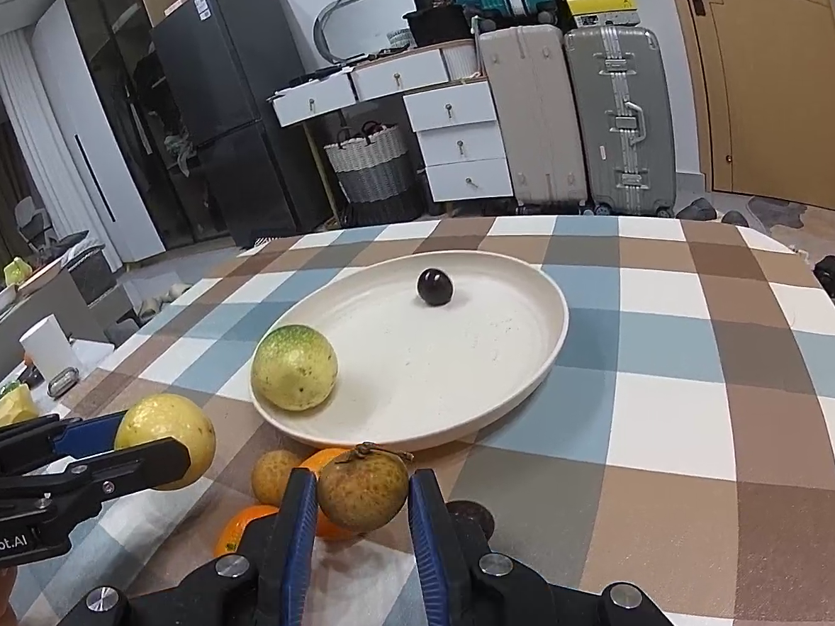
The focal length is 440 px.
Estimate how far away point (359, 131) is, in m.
1.92
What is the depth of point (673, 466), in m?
0.16
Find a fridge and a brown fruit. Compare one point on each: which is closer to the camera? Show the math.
Fridge: pixel (227, 49), depth ≈ 155.7 cm
Brown fruit: pixel (361, 490), depth ≈ 12.4 cm
Compare the depths: 12.4 < 155.7
Closer: brown fruit
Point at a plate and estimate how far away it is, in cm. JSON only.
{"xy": [424, 376], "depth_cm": 26.7}
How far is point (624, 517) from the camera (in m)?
0.15
